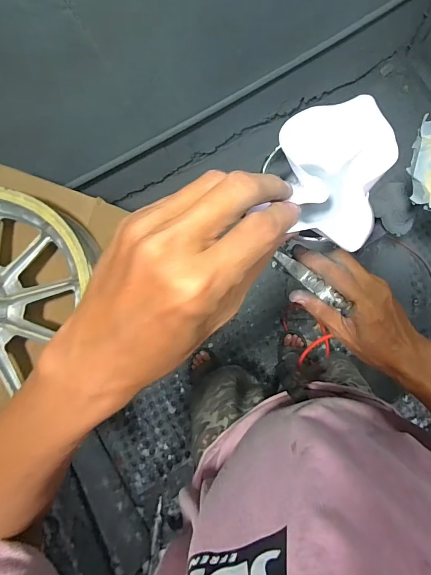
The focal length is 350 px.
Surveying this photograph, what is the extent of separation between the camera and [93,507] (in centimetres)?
148.9

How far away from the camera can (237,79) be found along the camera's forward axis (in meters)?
1.091

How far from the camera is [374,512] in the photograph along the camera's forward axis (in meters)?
0.253

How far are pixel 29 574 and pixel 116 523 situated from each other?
4.402 feet

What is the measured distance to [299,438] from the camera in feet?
1.222

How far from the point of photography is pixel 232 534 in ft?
0.947

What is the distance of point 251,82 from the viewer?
44.31 inches

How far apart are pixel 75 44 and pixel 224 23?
1.462ft

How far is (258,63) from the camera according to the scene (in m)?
1.058

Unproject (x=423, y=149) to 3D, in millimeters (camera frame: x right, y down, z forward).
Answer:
(340, -226, 479)

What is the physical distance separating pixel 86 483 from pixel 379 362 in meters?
1.450

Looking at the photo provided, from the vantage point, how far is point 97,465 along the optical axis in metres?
1.511

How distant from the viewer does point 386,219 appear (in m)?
0.762

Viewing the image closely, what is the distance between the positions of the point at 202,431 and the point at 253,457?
0.335 meters

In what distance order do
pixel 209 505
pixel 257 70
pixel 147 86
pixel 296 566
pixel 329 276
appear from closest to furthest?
pixel 296 566, pixel 329 276, pixel 209 505, pixel 147 86, pixel 257 70

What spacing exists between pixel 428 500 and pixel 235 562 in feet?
0.459

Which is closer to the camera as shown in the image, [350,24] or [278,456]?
[278,456]

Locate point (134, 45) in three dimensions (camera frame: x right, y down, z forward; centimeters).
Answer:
(-19.3, -60.7, 80.5)

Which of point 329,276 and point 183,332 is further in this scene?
point 329,276

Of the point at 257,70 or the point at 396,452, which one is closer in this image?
the point at 396,452

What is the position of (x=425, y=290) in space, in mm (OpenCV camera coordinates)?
(873, -3, 1315)

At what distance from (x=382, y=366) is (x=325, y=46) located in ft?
4.059

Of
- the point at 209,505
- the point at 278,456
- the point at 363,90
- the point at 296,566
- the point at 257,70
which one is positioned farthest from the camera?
the point at 363,90
